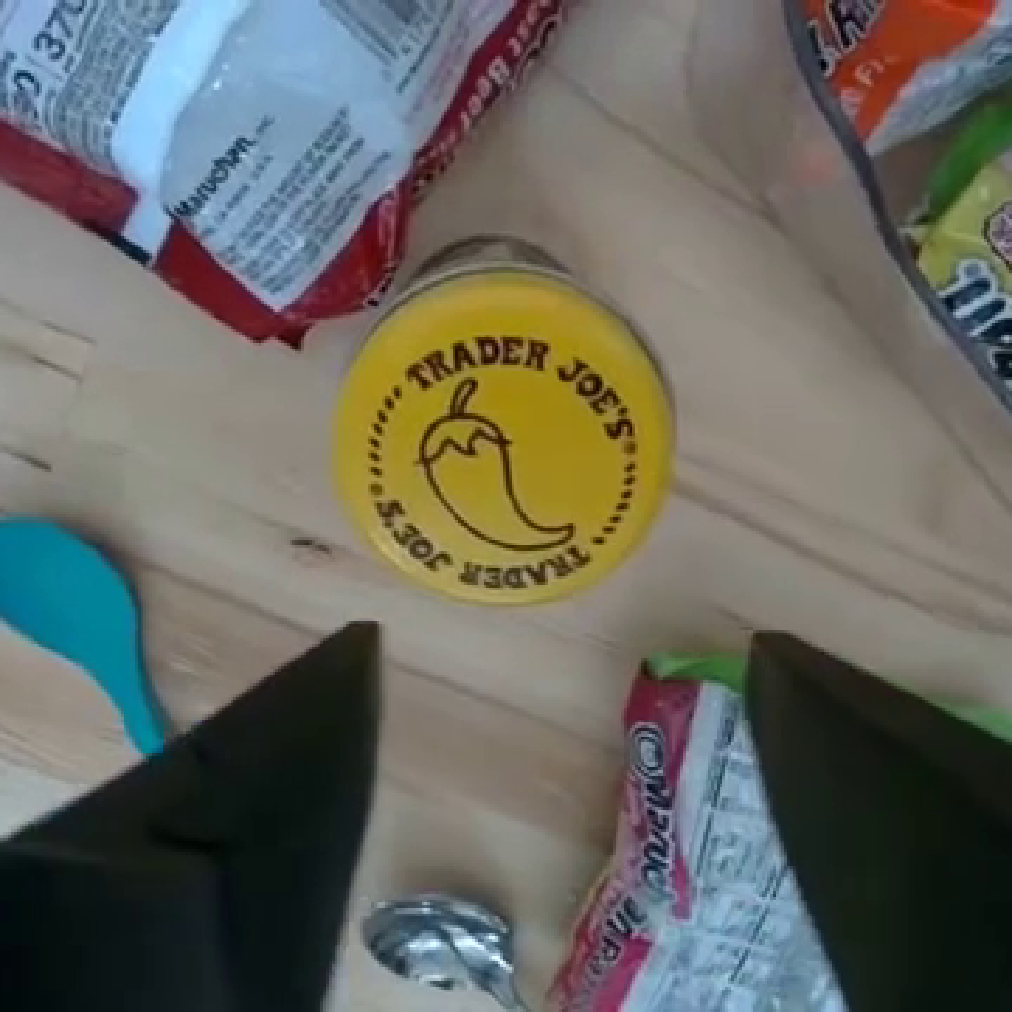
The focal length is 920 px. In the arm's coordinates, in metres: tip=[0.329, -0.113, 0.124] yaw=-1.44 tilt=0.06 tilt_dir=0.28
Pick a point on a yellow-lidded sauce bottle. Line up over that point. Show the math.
Yellow-lidded sauce bottle: at (504, 465)
Spot straight below the gripper: (558, 585)
Offset right in the image ≈ -0.008 m
Offset up in the image ≈ 0.018 m
Image right, in the arm's axes = (cos(yaw), sin(yaw)) = (cos(-1.44), sin(-1.44)) = (0.130, -0.991)
Image up, in the arm's axes = (-sin(yaw), cos(yaw)) = (0.991, 0.130)
Move = offset right · image right + offset up · image up = -0.008 · (0.130, -0.991) + 0.018 · (0.991, 0.130) = (0.017, 0.010) m
Target = tip + move = (0.329, -0.113) + (0.017, 0.010) = (0.346, -0.103) m
Length of the move = √(0.017² + 0.010²) = 0.01972 m
Lined up before moving (within 0.02 m)? 0.01972 < 0.02, so yes
